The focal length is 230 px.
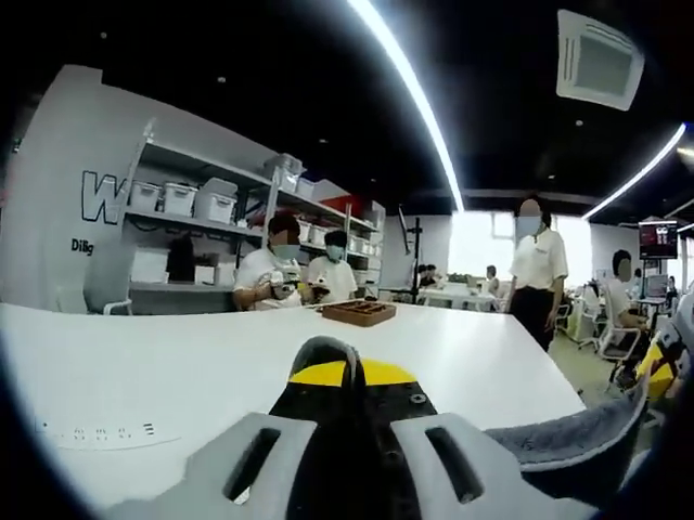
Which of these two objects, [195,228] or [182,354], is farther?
[195,228]

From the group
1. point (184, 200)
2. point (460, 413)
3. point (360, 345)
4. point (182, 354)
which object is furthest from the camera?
point (184, 200)

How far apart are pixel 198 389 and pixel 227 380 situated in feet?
0.221

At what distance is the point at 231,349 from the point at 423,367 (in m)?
0.496

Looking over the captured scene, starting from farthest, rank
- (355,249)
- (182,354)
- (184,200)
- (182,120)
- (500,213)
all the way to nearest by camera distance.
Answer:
(500,213), (355,249), (182,120), (184,200), (182,354)

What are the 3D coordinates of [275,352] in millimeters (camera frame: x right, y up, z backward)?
(-198, -246, -546)

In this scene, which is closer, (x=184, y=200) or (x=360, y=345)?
(x=360, y=345)

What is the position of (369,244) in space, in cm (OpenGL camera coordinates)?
(32.8, 26.8, -416.5)

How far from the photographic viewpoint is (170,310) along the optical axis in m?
1.760

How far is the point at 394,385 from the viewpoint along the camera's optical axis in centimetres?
8.3

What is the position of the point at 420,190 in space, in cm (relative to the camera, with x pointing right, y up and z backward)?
(146.9, 146.7, -458.3)

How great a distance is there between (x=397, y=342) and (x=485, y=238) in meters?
5.173

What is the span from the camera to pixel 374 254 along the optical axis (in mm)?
4438

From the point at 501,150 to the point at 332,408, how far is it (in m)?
3.879

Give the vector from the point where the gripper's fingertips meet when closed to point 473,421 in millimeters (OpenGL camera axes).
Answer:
(205, -219, -143)

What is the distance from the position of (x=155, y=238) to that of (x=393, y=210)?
16.670 feet

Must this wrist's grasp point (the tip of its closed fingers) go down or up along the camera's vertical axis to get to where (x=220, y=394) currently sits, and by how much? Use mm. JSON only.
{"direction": "down", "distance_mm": 183}

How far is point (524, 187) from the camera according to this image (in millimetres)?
3577

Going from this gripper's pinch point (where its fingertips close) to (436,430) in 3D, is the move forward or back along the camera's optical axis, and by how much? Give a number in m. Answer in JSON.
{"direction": "back", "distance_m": 0.072}

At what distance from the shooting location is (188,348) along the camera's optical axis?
43.3cm

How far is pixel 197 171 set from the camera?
1808 mm

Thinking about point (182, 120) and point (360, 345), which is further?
point (182, 120)

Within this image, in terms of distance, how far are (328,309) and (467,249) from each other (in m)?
4.966

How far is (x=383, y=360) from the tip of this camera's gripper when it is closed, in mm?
507

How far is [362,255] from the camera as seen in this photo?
3958 mm

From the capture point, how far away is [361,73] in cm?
169.0

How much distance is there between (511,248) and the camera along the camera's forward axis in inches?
175.43
